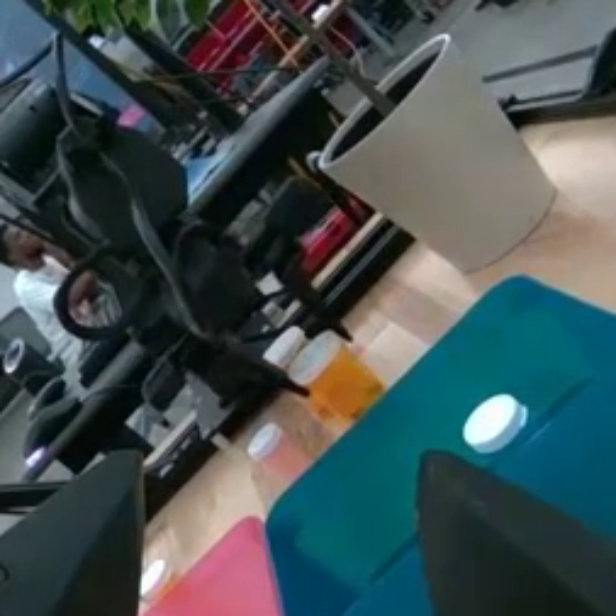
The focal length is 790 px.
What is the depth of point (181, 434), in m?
0.86
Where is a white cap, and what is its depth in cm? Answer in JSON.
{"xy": [497, 420], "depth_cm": 33.0}
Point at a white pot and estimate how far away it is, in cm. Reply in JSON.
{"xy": [444, 169], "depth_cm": 56.1}
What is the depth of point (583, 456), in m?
0.30
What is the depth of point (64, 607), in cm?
7.0
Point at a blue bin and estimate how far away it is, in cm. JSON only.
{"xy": [612, 449], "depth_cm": 30.0}
